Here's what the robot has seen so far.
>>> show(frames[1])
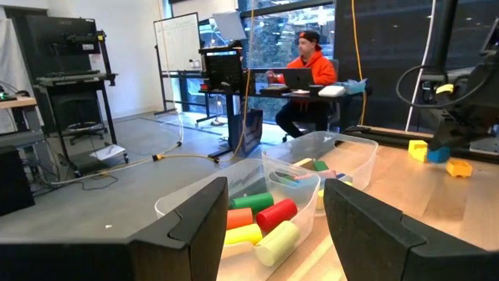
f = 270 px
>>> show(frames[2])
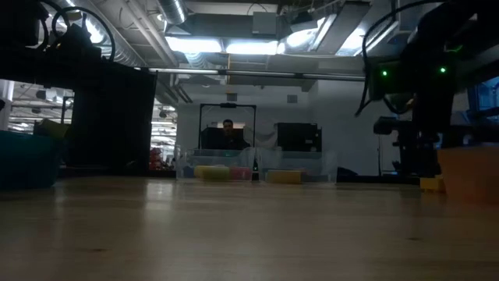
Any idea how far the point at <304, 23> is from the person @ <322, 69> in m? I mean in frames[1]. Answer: ~1.20 m
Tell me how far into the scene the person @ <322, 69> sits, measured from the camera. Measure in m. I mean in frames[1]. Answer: ~2.37 m
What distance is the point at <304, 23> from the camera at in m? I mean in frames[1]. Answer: ~3.28 m
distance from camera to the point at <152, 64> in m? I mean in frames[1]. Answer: ~4.76 m
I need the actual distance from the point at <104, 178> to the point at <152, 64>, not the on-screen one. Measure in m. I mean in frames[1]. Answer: ~2.76 m
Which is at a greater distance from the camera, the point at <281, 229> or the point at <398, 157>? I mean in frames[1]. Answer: the point at <398, 157>
